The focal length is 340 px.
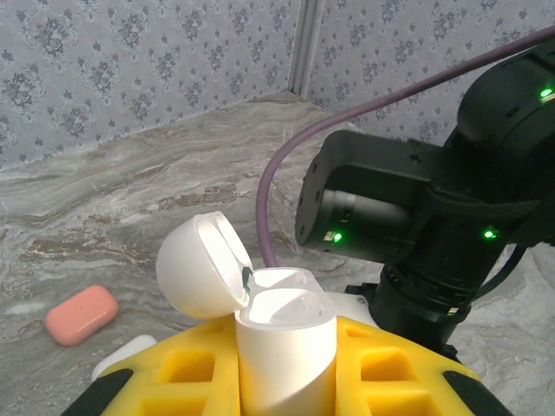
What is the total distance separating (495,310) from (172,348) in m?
0.476

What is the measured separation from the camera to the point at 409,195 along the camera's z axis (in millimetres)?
174

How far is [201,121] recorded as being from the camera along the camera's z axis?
2.230ft

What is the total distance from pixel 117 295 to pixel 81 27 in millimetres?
390

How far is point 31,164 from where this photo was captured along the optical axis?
50.6cm

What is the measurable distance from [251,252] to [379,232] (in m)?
0.275

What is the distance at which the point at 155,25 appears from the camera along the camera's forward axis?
0.561 metres

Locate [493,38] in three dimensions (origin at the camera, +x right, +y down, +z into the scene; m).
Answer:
(0.383, -0.298, 0.591)

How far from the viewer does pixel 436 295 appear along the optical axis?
0.634 ft

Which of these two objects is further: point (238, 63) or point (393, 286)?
point (238, 63)

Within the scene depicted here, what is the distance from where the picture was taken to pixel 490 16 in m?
0.584

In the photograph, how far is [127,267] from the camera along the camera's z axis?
395mm

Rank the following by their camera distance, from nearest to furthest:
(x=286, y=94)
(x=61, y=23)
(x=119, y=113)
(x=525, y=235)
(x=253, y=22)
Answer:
(x=525, y=235) → (x=61, y=23) → (x=119, y=113) → (x=253, y=22) → (x=286, y=94)

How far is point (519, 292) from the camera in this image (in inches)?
17.91

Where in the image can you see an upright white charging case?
(286, 347)

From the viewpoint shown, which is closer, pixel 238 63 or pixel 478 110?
pixel 478 110

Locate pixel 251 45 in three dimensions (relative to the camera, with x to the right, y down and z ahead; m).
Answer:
(-0.052, -0.353, 0.735)

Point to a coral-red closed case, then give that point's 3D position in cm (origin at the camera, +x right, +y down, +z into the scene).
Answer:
(82, 314), at (-18.6, 10.2, 32.5)

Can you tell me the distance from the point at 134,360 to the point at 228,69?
0.737 meters
